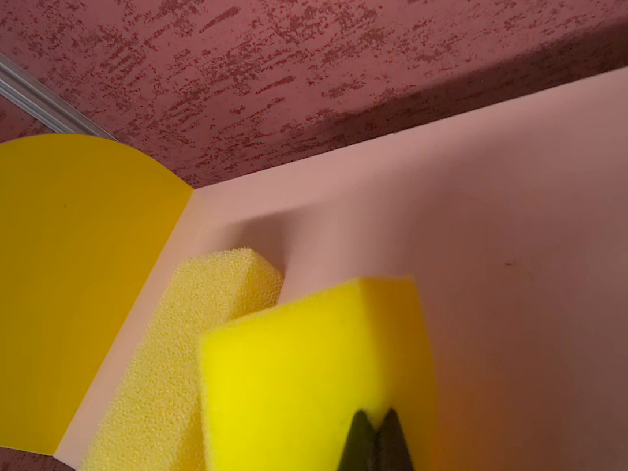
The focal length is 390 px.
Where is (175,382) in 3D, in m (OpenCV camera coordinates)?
(-0.062, 0.063, 0.196)

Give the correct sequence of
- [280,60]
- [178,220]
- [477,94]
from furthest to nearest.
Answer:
[280,60], [477,94], [178,220]

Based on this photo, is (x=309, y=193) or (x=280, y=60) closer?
(x=309, y=193)

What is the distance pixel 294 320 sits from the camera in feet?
0.356

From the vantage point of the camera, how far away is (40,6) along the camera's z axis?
0.487 m

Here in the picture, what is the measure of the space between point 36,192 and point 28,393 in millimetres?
120

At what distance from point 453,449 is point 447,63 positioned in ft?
1.159

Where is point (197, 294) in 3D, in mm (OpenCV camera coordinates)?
(-61, 29, 224)

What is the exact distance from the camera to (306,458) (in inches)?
3.99

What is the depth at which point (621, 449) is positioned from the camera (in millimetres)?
99

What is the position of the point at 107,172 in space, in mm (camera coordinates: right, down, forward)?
(-154, -46, 320)

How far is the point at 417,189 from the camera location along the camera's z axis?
7.68 inches

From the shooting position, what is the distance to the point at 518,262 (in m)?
0.143

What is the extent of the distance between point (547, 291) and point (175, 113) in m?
0.559

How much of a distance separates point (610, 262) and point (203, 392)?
141 mm

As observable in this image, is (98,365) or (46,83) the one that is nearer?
(98,365)

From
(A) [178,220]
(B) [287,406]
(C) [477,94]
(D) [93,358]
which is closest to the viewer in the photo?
(B) [287,406]

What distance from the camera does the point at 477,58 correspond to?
0.362 m

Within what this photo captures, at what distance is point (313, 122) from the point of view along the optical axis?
50.8 centimetres

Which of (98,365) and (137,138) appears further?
(137,138)

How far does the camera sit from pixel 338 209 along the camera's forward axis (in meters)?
0.227

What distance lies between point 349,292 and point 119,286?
0.897 ft

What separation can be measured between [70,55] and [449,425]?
61.4cm
